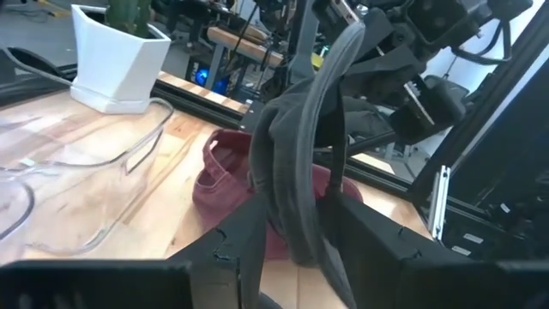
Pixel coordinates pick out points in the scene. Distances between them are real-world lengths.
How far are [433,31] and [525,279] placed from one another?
0.886 ft

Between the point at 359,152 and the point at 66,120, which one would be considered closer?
the point at 66,120

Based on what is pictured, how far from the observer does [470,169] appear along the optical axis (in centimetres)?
260.5

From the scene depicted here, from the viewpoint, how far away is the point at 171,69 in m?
3.101

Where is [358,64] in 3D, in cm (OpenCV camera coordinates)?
(7.4, -8.2, 24.7)

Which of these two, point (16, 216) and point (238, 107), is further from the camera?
point (238, 107)

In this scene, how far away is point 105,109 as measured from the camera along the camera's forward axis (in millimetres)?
467

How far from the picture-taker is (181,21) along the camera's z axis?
371.5 centimetres

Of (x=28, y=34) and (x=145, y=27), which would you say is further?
(x=28, y=34)

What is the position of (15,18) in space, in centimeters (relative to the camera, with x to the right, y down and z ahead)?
(-263.8, -140.4, 279.8)

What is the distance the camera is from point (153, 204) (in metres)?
0.340

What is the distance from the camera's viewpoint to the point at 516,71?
1.593ft

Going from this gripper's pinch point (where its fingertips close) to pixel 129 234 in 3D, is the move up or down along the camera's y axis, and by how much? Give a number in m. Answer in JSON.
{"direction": "down", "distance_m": 0.063}

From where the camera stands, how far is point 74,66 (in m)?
0.485

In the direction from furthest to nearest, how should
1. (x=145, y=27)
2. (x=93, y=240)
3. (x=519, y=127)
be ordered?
(x=519, y=127), (x=145, y=27), (x=93, y=240)

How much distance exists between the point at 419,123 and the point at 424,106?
16mm

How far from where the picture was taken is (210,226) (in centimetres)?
32.6

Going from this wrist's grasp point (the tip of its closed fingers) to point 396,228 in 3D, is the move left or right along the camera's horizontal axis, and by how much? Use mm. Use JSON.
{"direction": "right", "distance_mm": 22}

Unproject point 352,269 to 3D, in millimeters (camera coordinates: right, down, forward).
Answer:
(24, 35, 87)

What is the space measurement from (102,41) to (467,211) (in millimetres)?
812

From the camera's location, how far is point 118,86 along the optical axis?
0.455 metres

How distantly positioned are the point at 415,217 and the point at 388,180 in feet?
0.343

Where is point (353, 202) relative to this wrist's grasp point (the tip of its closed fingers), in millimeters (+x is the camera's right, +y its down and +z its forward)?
(16, -4, -15)

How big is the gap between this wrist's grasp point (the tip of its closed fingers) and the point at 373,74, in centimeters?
18.6

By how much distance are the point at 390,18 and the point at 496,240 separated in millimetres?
650

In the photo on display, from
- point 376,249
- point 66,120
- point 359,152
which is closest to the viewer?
point 376,249
